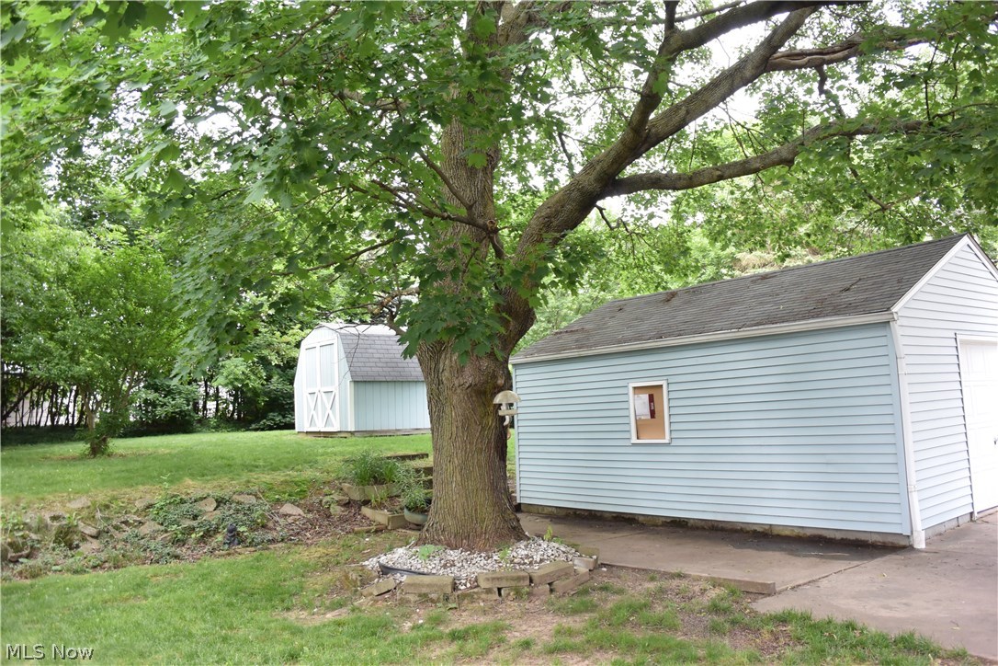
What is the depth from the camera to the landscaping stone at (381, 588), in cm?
675.0
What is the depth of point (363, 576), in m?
6.985
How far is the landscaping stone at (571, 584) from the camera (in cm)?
670.0
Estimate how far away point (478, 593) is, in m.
6.433
